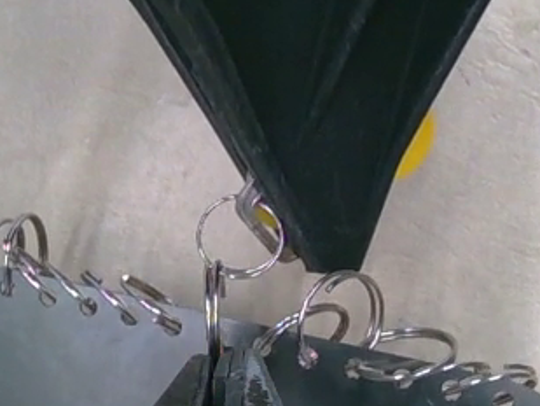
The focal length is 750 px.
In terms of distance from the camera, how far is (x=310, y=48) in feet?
0.457

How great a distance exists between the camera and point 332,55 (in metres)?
0.140

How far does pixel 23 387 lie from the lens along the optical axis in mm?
173

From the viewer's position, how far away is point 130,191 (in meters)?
0.231

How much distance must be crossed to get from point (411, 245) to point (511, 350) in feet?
0.129

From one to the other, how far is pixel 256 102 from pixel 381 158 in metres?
0.032

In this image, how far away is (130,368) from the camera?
0.556 feet

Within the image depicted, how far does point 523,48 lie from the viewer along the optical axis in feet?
0.801

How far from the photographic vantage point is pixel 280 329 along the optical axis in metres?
0.167

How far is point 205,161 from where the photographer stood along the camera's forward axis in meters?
0.233

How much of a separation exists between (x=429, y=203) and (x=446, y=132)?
0.085 feet

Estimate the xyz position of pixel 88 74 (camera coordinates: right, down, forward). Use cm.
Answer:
(-6.1, -4.3, 25.5)

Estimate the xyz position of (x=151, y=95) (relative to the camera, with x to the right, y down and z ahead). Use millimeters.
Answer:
(-39, -35, 248)

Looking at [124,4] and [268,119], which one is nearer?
[268,119]

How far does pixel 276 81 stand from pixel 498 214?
0.103 metres

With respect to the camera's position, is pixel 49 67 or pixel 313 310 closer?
pixel 313 310
